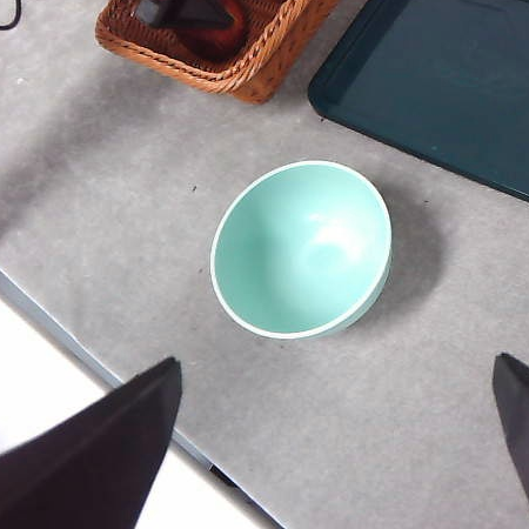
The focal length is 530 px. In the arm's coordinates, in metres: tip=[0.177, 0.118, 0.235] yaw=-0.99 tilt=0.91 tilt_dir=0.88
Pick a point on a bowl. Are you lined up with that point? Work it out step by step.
Bowl: at (301, 249)
Spot straight below the gripper: (465, 464)
Offset right in the picture ≈ -0.102 m
Offset up in the picture ≈ 0.146 m
Picture right, in the arm's axes = (cos(yaw), sin(yaw)) = (cos(-0.99), sin(-0.99)) = (0.549, -0.836)
Picture up, in the arm's axes = (-sin(yaw), cos(yaw)) = (0.836, 0.549)
Move = offset right · picture right + offset up · picture up = -0.102 · (0.549, -0.836) + 0.146 · (0.836, 0.549) = (0.066, 0.165) m
Target = tip + move = (0.177, 0.118) + (0.066, 0.165) = (0.243, 0.283) m
Length of the move = √(0.066² + 0.165²) = 0.178 m
Lined up (within 0.02 m)? 0.178 ≥ 0.02, so no
